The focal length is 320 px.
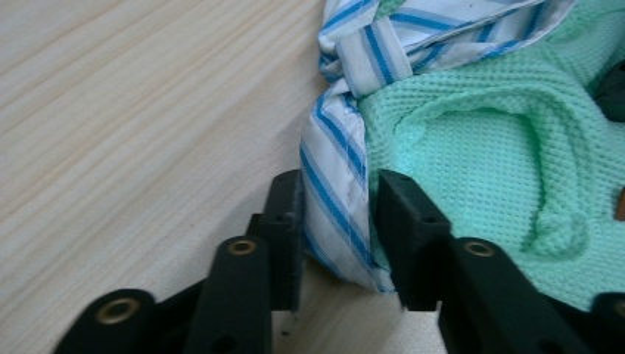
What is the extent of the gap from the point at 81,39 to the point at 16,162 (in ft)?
0.190

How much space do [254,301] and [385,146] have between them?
63 mm

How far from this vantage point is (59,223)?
110 mm

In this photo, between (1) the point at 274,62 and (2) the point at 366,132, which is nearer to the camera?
(2) the point at 366,132

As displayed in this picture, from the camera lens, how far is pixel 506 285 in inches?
2.25

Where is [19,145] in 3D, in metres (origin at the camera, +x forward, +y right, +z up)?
(0.119, -0.109, 0.012)

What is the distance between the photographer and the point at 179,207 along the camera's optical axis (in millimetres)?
113

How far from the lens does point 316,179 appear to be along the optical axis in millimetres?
90

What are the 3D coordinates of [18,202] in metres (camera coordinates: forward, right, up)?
(0.111, -0.103, -0.009)

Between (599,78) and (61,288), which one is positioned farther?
(599,78)

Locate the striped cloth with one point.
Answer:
[383, 44]

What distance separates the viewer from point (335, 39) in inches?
4.16

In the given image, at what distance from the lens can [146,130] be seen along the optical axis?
12.2 cm

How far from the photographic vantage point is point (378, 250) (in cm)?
9.2

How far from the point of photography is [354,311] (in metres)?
0.104

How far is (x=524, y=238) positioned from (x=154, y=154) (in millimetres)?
138

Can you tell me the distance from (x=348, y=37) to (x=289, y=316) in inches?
3.59

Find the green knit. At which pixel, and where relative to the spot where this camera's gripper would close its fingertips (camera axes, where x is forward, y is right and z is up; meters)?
(478, 148), offset (0.010, 0.054, 0.019)

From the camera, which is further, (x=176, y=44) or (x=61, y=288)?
(x=176, y=44)
